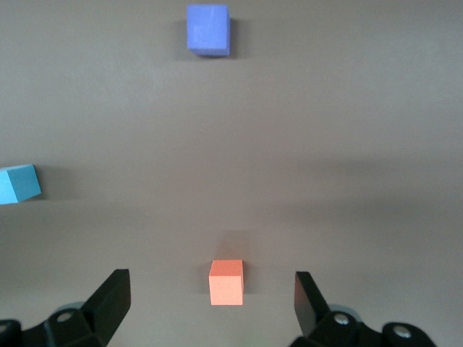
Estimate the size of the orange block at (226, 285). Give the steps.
Actual size ~ 8.1 cm
Opposite edges: (226, 260), (226, 304)
Size in pixels = 304 - 260 = 44 px
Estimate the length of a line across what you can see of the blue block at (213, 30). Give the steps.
Actual size ~ 6.2 cm
Opposite edges: (187, 30), (229, 30)
Size in pixels = 229 - 187 = 42 px
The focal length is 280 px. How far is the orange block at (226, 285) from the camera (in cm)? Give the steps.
Distance from the camera = focal length * actual size / size in pixels = 280 * 8.1 / 44 = 51.5 cm
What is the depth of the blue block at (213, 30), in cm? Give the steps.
Distance from the camera = focal length * actual size / size in pixels = 280 * 6.2 / 42 = 41.3 cm
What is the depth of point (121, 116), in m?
0.514
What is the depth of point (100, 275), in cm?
59.5
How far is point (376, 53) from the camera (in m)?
0.463
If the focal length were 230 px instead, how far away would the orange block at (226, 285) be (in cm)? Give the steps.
Distance from the camera = focal length * actual size / size in pixels = 230 * 8.1 / 44 = 42.3 cm
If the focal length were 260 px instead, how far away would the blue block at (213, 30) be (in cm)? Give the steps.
Distance from the camera = focal length * actual size / size in pixels = 260 * 6.2 / 42 = 38.4 cm
